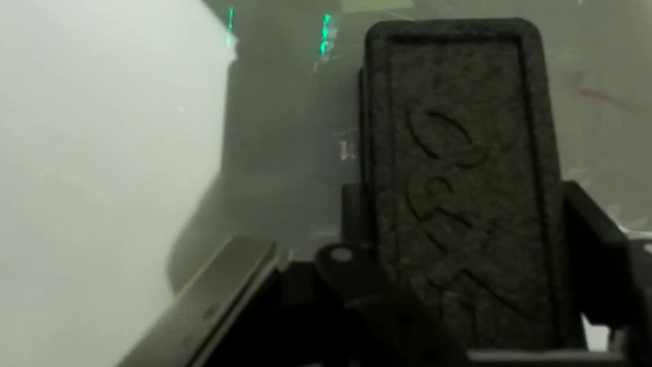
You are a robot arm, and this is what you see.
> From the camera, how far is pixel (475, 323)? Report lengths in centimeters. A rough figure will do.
14 cm
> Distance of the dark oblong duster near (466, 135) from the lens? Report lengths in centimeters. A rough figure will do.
16 cm
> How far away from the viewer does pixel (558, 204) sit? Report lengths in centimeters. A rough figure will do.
15 cm
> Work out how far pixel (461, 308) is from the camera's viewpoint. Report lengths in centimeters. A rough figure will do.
14 cm
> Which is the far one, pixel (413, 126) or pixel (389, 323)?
Pixel (413, 126)
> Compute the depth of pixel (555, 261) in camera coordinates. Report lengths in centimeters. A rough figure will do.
14 cm
